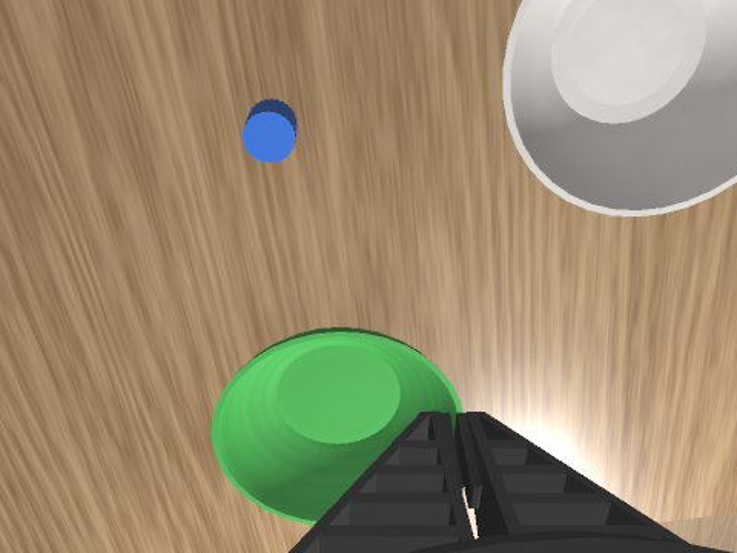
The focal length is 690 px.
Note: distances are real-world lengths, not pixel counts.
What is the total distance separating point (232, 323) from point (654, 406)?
24.9cm

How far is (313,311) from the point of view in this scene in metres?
0.364

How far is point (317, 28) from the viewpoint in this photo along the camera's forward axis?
29.6 centimetres

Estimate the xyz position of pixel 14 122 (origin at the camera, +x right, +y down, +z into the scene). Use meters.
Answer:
(-0.158, -0.069, 0.308)

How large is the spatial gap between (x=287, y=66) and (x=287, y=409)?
188 millimetres

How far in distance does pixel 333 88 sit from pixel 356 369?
5.99 inches

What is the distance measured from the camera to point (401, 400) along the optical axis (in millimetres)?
389

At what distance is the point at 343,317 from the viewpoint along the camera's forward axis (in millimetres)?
367

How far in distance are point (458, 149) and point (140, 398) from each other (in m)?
0.220

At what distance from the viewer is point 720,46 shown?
300mm

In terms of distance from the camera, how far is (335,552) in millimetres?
86

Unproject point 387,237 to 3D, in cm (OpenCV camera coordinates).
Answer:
(1.0, -2.0, 34.6)

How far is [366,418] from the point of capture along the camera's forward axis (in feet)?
1.298

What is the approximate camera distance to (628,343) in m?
0.385

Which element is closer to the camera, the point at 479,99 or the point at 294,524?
the point at 479,99
